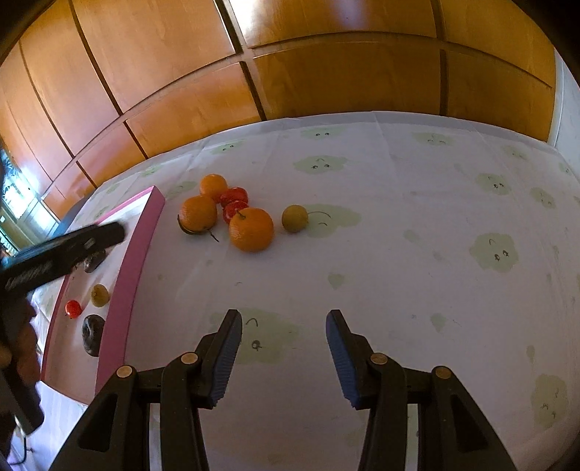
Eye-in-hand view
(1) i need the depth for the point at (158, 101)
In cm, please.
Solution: The point at (158, 101) sits about 41.4 cm away.
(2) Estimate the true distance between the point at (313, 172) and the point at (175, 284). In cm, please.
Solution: Around 20.0 cm.
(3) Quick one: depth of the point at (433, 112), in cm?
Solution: Approximately 35.4 cm.
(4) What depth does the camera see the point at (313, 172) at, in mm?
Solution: Roughly 269 mm.
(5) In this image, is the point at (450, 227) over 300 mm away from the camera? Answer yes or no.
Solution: No
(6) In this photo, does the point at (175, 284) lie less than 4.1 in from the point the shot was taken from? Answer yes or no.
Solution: No
